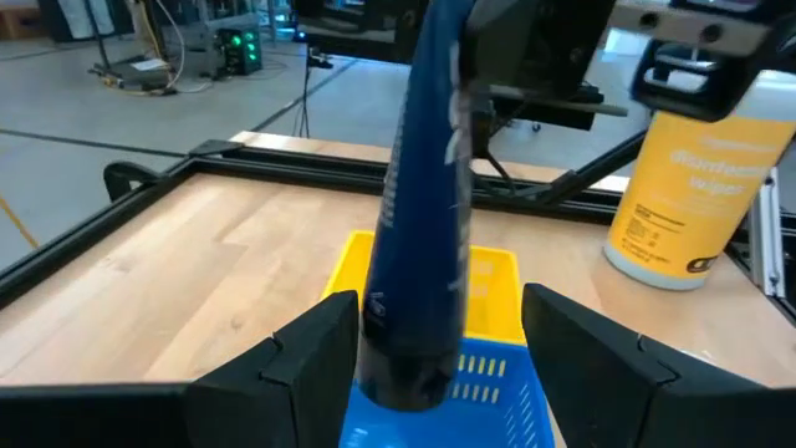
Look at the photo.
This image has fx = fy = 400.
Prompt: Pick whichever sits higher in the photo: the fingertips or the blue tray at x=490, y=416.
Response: In the photo, the fingertips appear higher than the blue tray at x=490, y=416.

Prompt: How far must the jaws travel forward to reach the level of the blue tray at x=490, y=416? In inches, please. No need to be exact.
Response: About 5 inches.

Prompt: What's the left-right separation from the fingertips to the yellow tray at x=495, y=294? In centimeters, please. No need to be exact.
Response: It comes to 7 centimeters to the right.

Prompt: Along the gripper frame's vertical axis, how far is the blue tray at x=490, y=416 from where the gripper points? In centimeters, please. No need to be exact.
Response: You'd move 17 centimeters down.

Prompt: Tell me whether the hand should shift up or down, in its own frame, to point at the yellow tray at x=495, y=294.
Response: You'd move down.

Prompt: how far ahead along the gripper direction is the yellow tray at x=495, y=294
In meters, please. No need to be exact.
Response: 0.23 meters or so.

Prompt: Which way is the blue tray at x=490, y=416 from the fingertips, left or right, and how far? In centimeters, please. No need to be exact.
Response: I'd say 5 centimeters to the right.

